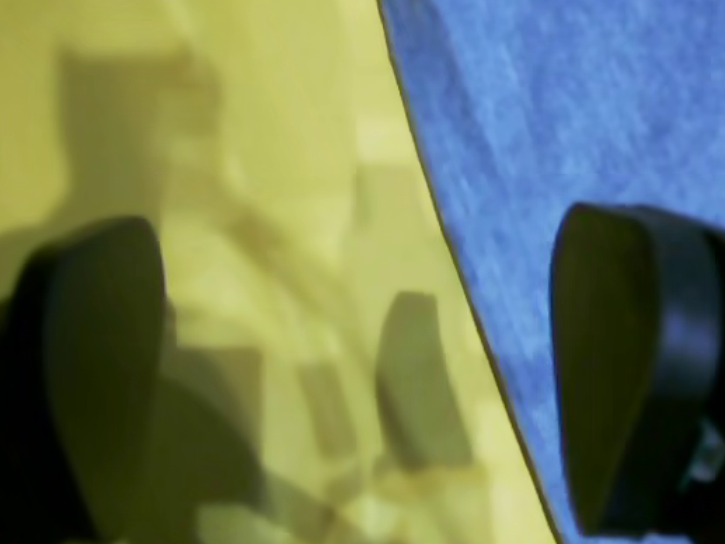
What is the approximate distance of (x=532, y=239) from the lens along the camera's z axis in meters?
0.203

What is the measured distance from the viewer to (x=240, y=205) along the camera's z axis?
0.206 metres

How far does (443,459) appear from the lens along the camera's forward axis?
203 mm

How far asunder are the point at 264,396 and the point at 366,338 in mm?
32

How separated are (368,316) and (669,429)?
131 millimetres

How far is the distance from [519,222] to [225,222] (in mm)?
78

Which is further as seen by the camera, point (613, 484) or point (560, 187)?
point (560, 187)

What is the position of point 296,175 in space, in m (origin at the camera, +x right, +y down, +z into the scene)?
(-0.018, -0.025, 0.206)

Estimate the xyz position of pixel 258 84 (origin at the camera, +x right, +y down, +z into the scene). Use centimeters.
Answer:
(-2.8, -4.9, 20.7)

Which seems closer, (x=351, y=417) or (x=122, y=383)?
(x=122, y=383)

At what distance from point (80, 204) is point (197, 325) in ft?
0.148

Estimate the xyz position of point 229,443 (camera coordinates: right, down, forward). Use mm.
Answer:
(-36, 47, 204)

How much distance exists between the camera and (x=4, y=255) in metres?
0.207

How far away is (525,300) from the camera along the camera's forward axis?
0.663ft

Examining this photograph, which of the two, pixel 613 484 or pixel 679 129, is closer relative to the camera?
pixel 613 484

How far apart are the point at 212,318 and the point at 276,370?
0.073 feet

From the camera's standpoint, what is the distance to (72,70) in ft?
0.683

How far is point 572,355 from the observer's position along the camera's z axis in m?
0.099

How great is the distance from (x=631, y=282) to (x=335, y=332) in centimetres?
12.9

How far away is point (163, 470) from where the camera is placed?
0.203 meters

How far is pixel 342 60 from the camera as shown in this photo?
0.207 m
